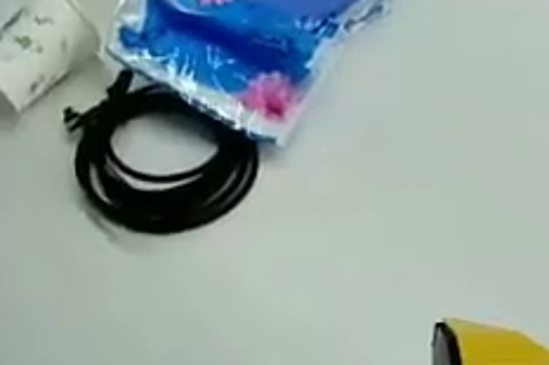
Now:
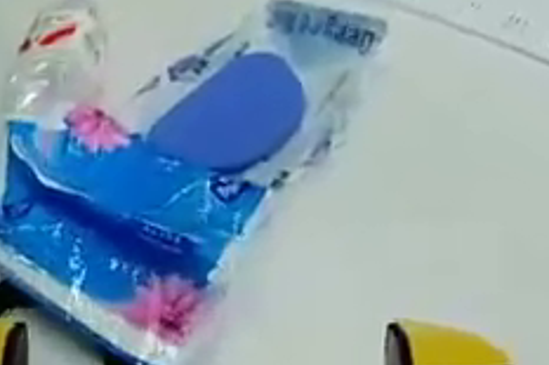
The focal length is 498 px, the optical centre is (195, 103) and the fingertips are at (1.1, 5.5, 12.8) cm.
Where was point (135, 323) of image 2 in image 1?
[247, 106]
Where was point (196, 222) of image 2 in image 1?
[294, 36]
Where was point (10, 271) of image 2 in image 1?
[147, 75]
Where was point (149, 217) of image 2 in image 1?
[263, 29]
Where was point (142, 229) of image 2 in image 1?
[259, 35]
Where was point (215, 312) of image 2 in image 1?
[305, 101]
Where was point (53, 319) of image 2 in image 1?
[181, 105]
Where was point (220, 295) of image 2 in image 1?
[308, 88]
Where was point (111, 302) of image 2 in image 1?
[229, 92]
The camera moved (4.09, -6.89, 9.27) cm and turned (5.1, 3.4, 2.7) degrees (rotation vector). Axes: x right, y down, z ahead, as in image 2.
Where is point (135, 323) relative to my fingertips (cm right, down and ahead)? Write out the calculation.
Match in image 1: (247, 106)
Lens distortion: too large to triangulate
Depth ≈ 19.8 cm
Right of the camera ≈ -2.6 cm
Down from the camera ≈ 9.5 cm
From the fingertips = (right, down, depth) − fingertips = (-2.6, 9.5, 19.8) − (1.1, 5.5, 12.8) = (-3.7, 4.0, 7.0) cm
Would the fingertips close on that exact spot? no
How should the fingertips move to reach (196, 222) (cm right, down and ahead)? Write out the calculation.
Match in image 1: (294, 36)
Lens distortion: small
With the camera's turn undone = (294, 36) rotated by (-5.1, -3.4, -2.7) degrees = (261, 77)
Disparity in y = 77 − 222 = -145 px
Pixels from centre = 77 − 103 = -26 px
Depth = (focal length × move down − pixels from centre × move ahead) ÷ disparity = (498 × (-6.89) − (-26) × 9.27) ÷ (-145) = (-3431.22 − (-241.02)) ÷ (-145) = -3190.2 ÷ (-145) = 22.0 cm
Right of the camera = (x − centre x) × depth ÷ focal length = (196 − 195) × 22.0 ÷ 498 = 0.0 cm
Down from the camera = (y − centre y) × depth ÷ focal length = (222 − 103) × 22.0 ÷ 498 = 5.3 cm
From the fingertips = (right, down, depth) − fingertips = (0.0, 5.3, 22.0) − (1.1, 5.5, 12.8) = (-1.1, -0.2, 9.2) cm
Would the fingertips close on that exact spot? no
